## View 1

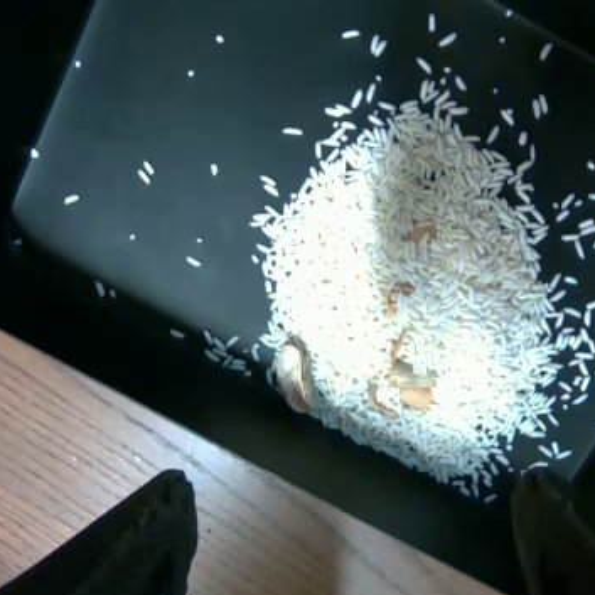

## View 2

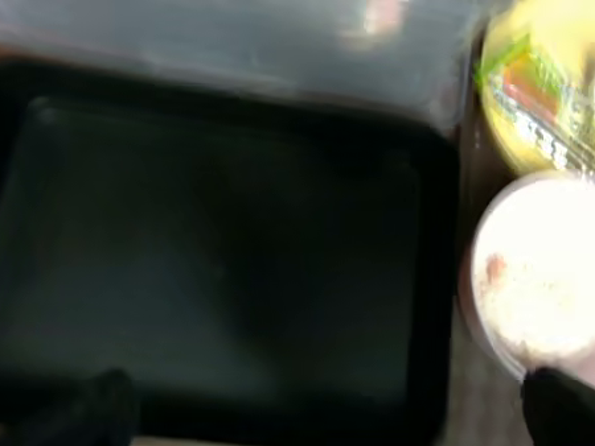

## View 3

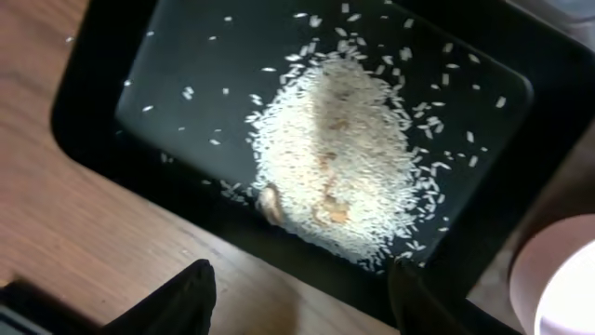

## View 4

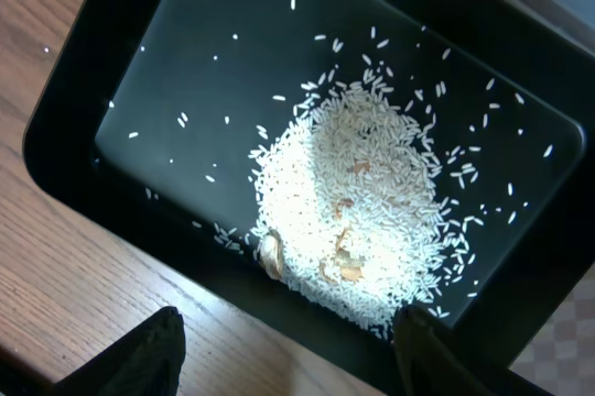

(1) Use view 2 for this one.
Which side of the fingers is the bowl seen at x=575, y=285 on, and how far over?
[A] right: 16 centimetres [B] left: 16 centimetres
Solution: A
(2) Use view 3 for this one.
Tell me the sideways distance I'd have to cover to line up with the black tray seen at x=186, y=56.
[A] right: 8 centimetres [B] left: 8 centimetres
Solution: B
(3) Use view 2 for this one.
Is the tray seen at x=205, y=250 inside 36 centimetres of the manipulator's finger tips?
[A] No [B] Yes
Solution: B
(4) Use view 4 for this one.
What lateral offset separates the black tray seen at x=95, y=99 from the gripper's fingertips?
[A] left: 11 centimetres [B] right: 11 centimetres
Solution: A
